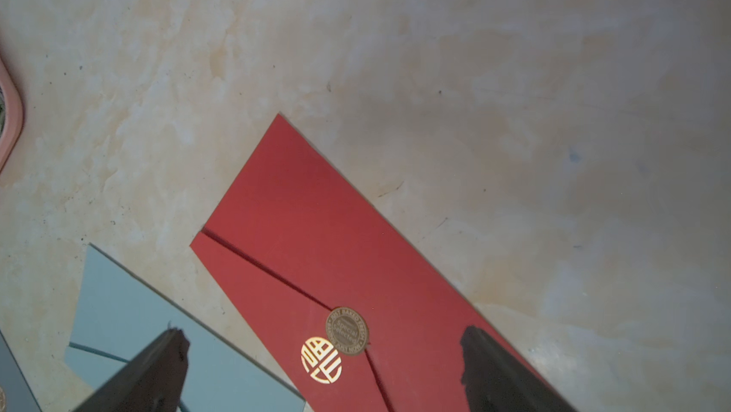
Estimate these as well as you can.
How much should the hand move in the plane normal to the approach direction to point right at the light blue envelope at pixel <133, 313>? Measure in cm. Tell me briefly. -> The gripper should go 15.2 centimetres left and 10.7 centimetres down.
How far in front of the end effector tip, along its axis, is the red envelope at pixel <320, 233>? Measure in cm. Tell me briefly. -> That'd be 7.2 centimetres.
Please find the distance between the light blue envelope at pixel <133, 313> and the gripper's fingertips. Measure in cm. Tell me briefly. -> Roughly 20.7 centimetres.
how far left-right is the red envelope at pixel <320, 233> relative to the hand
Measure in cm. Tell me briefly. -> 0.4 centimetres left, roughly.
